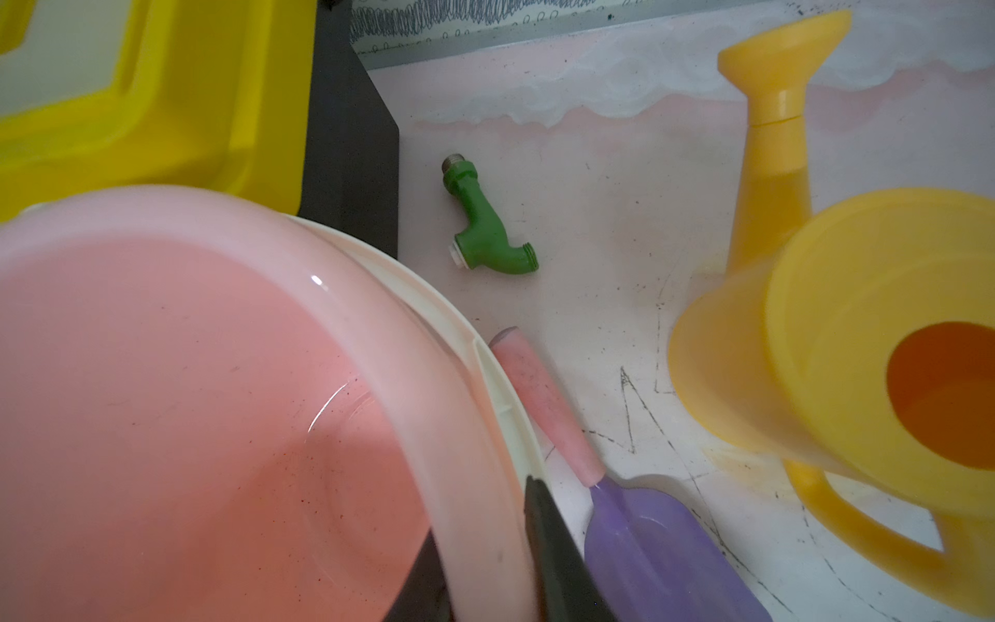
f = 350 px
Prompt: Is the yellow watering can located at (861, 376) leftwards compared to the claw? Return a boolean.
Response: False

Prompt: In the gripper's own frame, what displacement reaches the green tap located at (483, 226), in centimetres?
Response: 0.9 cm to the left / 2.1 cm up / 18.8 cm forward

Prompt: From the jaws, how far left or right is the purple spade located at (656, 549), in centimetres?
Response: 9.4 cm to the right

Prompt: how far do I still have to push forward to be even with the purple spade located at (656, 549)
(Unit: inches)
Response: Approx. 2.3 in

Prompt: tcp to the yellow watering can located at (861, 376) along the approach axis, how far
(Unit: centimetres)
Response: Approx. 2.7 cm

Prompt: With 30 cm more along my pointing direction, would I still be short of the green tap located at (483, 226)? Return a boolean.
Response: False

